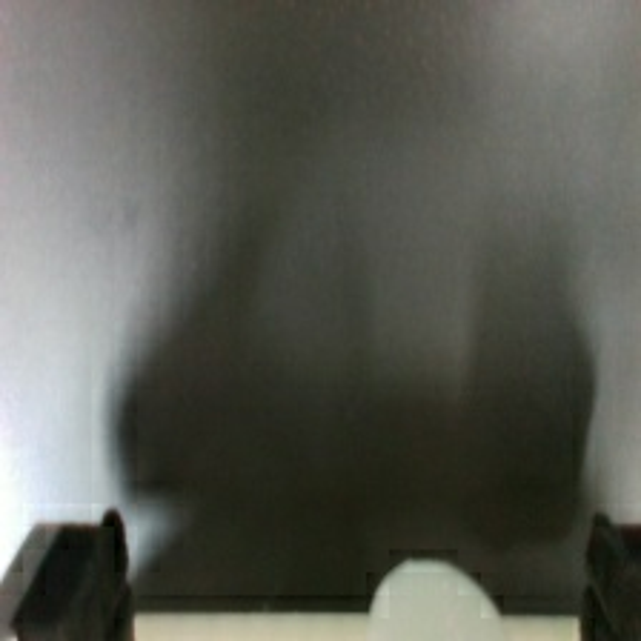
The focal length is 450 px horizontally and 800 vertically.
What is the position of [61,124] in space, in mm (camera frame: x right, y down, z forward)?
(-42, -17, 73)

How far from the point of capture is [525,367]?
0.086 m

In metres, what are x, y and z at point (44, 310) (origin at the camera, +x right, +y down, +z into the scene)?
(-0.049, 0.000, 0.080)

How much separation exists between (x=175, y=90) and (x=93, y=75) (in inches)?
0.50

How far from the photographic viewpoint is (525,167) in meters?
0.078

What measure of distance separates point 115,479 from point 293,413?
0.035m

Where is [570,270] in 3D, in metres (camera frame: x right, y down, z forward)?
(0.045, -0.005, 0.082)

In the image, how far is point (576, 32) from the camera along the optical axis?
2.86 inches

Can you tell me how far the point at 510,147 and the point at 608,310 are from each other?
1.08 inches

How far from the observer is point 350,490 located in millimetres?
91

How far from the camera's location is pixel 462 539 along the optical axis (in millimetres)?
95

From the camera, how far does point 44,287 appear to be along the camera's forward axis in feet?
0.259

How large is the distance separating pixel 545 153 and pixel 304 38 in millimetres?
42

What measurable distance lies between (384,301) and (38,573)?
2.36 inches

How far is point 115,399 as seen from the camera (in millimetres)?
84

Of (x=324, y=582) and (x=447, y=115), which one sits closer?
(x=447, y=115)

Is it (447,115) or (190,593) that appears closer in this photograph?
(447,115)

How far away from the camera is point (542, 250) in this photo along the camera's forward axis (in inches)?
3.20

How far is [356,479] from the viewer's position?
0.091 metres
